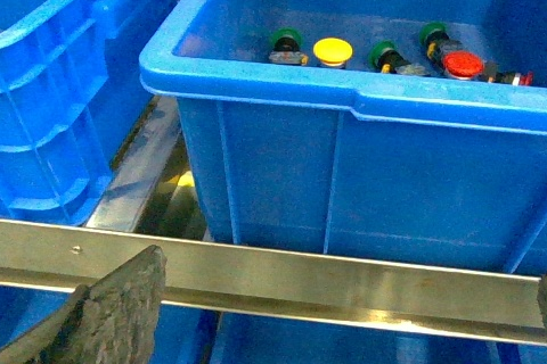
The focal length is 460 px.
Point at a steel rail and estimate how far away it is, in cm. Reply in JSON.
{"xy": [321, 283], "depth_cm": 31.6}
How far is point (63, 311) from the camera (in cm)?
7.8
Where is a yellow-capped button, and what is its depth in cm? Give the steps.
Location: (331, 50)
Edge pixels: (313, 52), (352, 52)
Apparent span = 352 - 313 = 39 px
Real span ≈ 4.6 cm
Distance = focal length * real span / apparent span = 460 * 4.6 / 39 = 54.3 cm
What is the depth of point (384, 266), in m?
0.30
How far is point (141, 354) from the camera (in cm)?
9.1
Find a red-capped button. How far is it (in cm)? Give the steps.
Location: (463, 64)
Edge pixels: (442, 64), (483, 64)
Apparent span = 483 - 442 = 41 px
Real span ≈ 4.7 cm
Distance = focal length * real span / apparent span = 460 * 4.7 / 41 = 52.7 cm
